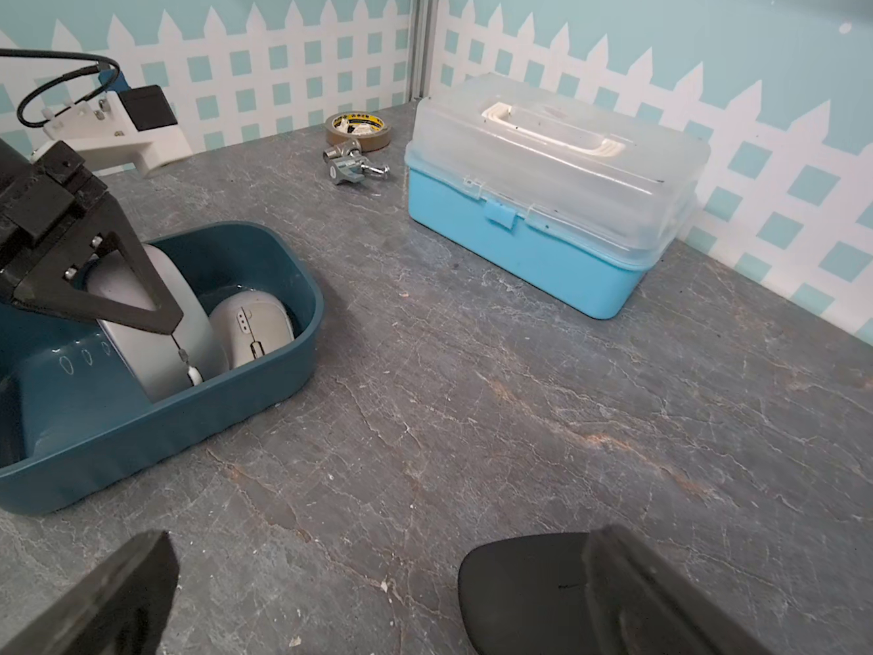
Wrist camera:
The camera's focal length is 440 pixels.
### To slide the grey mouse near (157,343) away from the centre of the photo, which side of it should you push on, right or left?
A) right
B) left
A

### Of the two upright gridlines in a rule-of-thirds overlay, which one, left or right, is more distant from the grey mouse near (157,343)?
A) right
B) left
A

